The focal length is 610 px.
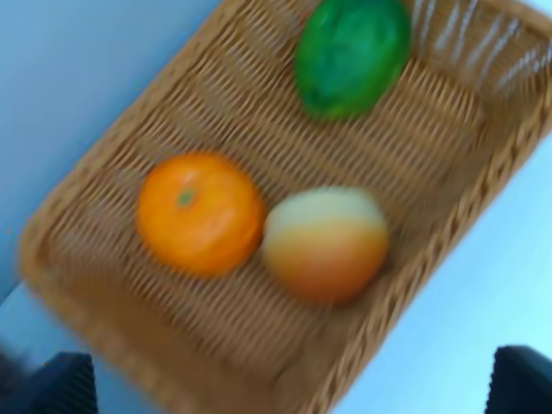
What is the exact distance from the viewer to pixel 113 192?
1.279 ft

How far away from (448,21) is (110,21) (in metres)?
0.203

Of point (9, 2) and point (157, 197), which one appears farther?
point (157, 197)

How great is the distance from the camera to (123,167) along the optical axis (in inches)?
15.30

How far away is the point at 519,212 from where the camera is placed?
0.369 meters

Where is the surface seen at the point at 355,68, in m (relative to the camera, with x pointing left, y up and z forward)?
(-0.046, 0.081, 0.358)

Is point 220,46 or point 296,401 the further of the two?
point 220,46

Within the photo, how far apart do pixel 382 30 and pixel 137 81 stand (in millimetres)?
170

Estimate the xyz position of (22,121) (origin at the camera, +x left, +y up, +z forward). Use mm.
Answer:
(151, 51, 364)

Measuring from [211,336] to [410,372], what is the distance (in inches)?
4.80

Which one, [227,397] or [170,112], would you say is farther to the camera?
[170,112]

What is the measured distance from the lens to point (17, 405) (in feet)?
0.308

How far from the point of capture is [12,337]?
408 millimetres

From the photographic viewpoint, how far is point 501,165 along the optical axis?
315 millimetres

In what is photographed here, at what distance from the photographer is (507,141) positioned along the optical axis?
1.052ft

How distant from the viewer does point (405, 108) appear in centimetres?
39.6

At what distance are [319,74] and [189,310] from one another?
6.60 inches

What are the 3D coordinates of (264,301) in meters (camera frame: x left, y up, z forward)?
(0.007, -0.059, 0.380)

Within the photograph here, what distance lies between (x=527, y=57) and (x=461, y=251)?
0.380 ft

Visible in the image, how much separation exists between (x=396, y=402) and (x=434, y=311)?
0.057 m

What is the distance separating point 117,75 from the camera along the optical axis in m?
0.403
